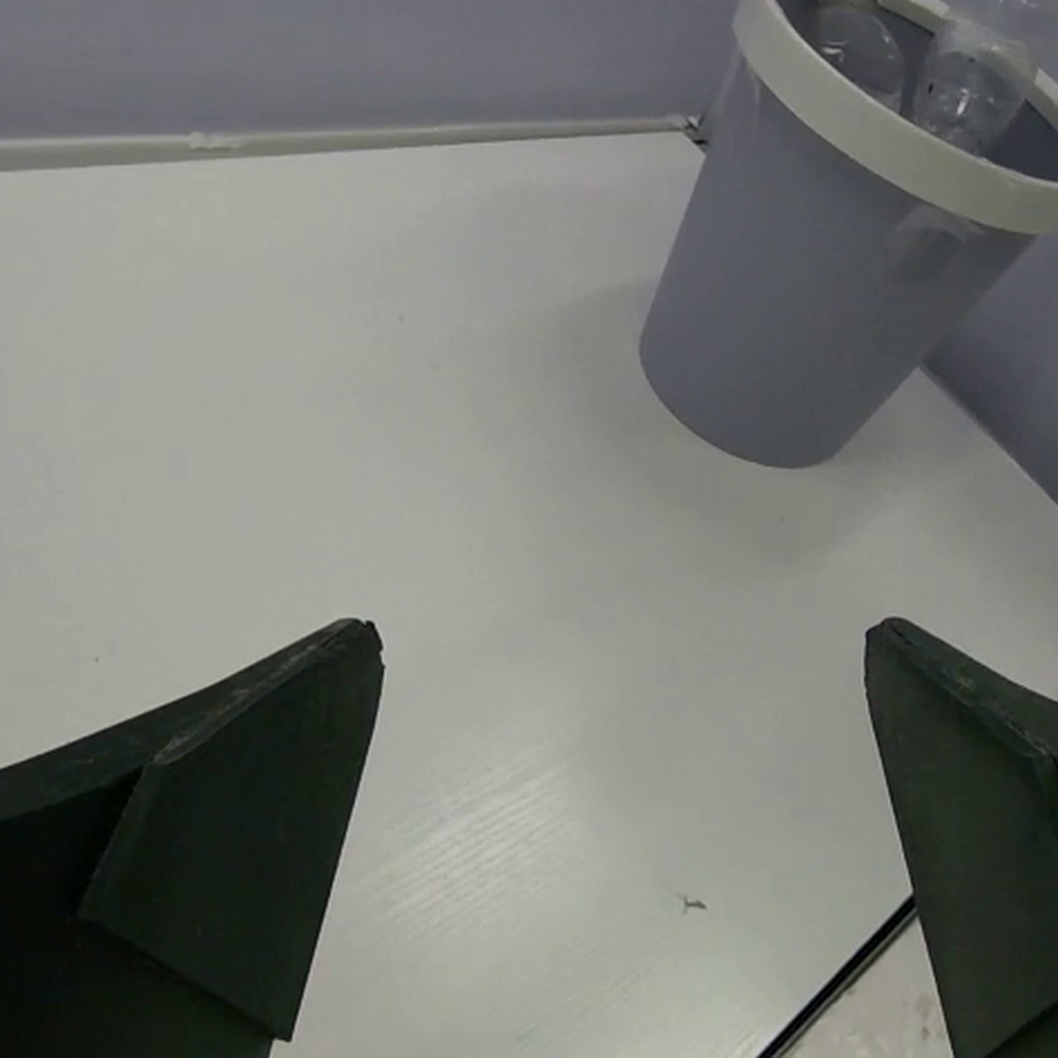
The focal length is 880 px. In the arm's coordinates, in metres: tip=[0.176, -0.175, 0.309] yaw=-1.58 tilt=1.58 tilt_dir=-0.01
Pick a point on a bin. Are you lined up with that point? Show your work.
Bin: pixel (838, 242)
Where the gripper would land if lowered straight down: (395, 1002)
Offset right in the picture ≈ 0.164 m
Offset up in the picture ≈ 0.379 m
Picture right, in the arm's axes = (cos(yaw), sin(yaw)) = (cos(-1.58), sin(-1.58)) = (-0.009, -1.000)
Picture up, in the arm's axes = (-sin(yaw), cos(yaw)) = (1.000, -0.009)
Move = offset right × picture right + offset up × picture up = 0.164 × (-0.009, -1.000) + 0.379 × (1.000, -0.009) = (0.378, -0.167) m
Goal = tip + move = (0.176, -0.175) + (0.378, -0.167) = (0.554, -0.342) m
Distance to move = √(0.378² + (-0.167)²) = 0.413 m
Lined up (within 0.02 m)? 0.413 ≥ 0.02, so no
